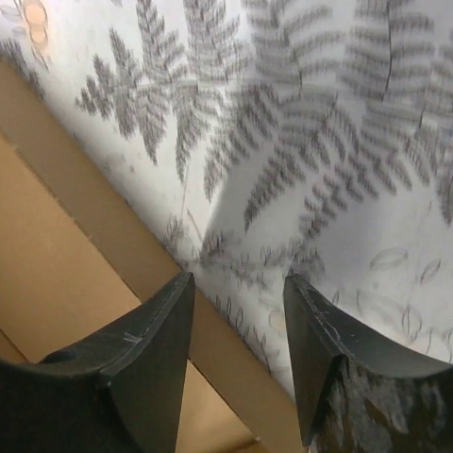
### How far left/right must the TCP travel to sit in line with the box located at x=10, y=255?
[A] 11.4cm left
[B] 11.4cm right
A

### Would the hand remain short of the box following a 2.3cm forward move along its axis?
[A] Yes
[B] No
A

